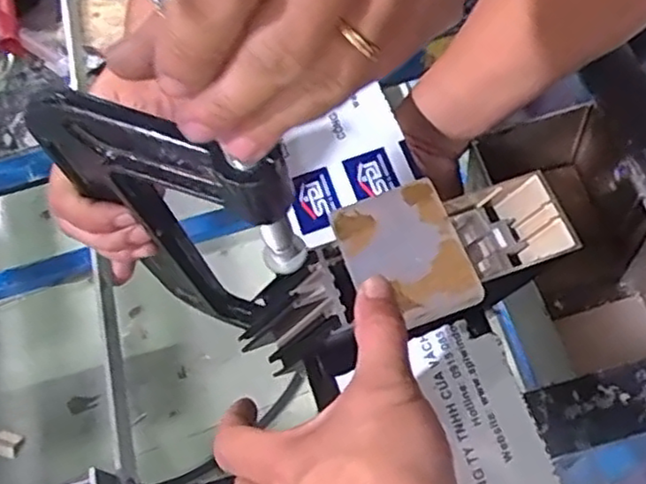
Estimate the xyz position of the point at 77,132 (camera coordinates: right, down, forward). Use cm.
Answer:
(-10.9, -4.8, 30.2)

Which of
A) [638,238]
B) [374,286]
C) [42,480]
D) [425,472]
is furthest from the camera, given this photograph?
[42,480]

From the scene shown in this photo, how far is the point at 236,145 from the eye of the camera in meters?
0.235

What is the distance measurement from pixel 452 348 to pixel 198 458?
0.971 meters

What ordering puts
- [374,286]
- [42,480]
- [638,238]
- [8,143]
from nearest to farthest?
[374,286], [638,238], [8,143], [42,480]

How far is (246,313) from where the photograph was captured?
20.34 inches

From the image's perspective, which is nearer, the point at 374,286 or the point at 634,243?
the point at 374,286

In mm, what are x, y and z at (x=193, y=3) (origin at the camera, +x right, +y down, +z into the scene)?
(-33, -60, 171)

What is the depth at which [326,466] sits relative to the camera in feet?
0.969

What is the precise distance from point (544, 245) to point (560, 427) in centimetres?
11.8

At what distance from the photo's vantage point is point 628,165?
1.639ft

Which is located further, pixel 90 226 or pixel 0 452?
pixel 0 452

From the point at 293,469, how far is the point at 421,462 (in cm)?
6.3

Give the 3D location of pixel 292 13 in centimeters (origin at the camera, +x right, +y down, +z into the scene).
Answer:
(-0.8, -6.1, 18.1)

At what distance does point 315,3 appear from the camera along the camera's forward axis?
182 millimetres

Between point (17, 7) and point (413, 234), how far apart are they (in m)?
0.612

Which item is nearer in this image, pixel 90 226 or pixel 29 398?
pixel 90 226

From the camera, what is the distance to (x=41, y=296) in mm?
1371

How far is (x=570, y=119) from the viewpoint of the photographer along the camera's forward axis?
21.15 inches

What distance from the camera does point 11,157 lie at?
0.570 meters

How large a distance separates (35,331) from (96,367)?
0.140 metres

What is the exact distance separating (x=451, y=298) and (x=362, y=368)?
6.4 centimetres

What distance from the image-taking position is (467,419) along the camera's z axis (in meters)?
0.371
